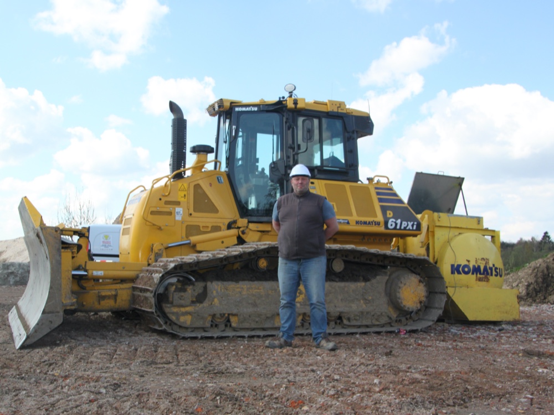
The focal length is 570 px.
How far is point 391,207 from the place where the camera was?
8.05 meters

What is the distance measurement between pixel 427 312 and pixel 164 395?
5.02 metres

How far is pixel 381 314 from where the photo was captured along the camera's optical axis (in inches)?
297

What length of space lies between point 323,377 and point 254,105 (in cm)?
442

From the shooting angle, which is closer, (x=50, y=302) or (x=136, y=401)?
(x=136, y=401)

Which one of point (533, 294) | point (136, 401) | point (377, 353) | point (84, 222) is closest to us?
point (136, 401)

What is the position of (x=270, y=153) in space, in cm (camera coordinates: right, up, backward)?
(-9, 73, -773)

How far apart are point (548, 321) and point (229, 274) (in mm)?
5649

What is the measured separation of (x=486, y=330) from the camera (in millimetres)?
8062

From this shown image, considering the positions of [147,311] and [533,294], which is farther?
[533,294]

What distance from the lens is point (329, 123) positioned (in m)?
8.09

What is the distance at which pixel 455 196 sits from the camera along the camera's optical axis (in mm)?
9812

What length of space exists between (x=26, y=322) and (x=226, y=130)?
354cm

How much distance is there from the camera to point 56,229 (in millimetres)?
6234

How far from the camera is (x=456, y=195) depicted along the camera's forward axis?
386 inches

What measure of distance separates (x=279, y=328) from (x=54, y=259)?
2.74m

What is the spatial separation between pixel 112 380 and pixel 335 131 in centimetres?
498

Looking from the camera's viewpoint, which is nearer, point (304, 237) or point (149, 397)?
point (149, 397)

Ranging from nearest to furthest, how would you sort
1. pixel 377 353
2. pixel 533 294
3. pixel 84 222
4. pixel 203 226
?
pixel 377 353, pixel 203 226, pixel 533 294, pixel 84 222

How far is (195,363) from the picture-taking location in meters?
5.02

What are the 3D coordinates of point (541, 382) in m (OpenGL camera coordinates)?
(2.14, -1.42, -4.62)

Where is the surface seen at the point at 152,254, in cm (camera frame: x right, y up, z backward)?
(-161, -60, -734)

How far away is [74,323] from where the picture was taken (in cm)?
728
